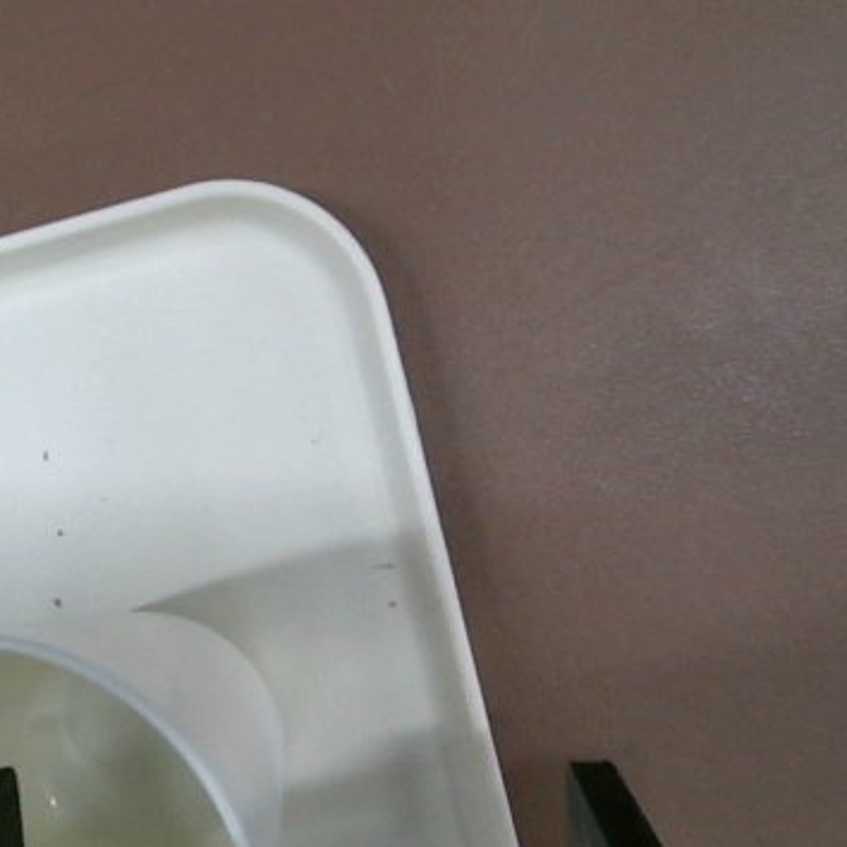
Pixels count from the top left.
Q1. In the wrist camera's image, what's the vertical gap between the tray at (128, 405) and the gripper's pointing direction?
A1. up: 6 cm

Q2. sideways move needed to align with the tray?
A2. left: 4 cm

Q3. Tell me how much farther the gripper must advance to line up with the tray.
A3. approx. 4 cm

